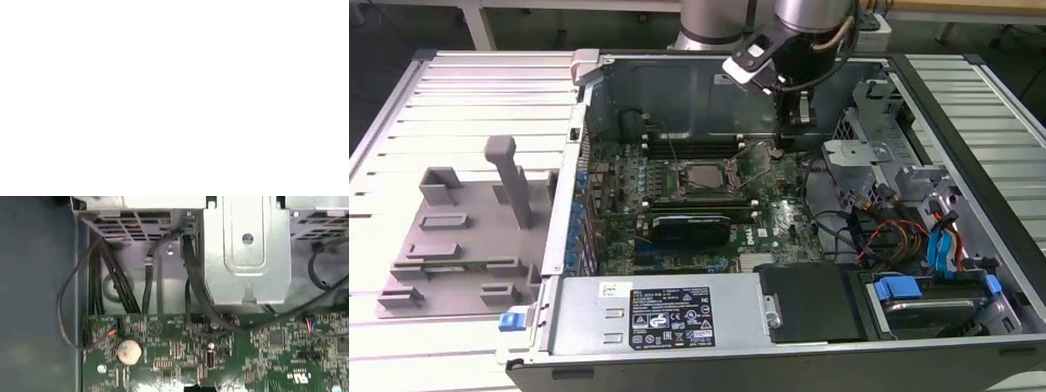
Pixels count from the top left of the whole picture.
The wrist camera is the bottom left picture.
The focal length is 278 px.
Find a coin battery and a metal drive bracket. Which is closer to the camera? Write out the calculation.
Coin battery: at (129, 352), depth ≈ 22.7 cm
Metal drive bracket: at (247, 225), depth ≈ 15.4 cm
Comparison: 15.4 < 22.7
Answer: metal drive bracket
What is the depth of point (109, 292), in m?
0.248
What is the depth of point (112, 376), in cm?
23.2
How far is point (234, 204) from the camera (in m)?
0.154
